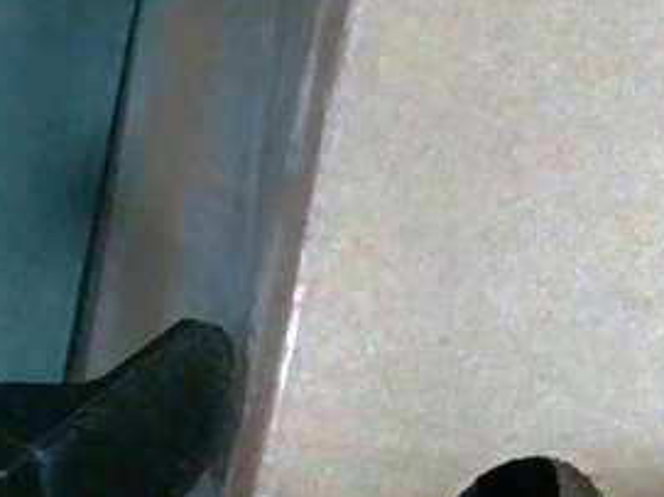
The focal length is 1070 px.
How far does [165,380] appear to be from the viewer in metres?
0.123

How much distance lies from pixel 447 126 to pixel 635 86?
2.2 centimetres

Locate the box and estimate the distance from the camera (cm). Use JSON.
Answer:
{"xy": [545, 143], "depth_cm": 11.7}

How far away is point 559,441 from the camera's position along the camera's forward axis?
11.9 cm

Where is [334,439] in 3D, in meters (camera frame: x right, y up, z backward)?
(0.000, -0.021, -0.114)

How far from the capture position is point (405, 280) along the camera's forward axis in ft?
0.375

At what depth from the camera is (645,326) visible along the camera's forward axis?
0.396 ft

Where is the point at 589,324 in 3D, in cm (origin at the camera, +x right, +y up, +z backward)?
(2.8, -0.9, -11.9)

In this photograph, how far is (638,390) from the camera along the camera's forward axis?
121 mm

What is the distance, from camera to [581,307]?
0.119m

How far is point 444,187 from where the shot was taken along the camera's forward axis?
0.376ft

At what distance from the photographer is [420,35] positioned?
0.369ft
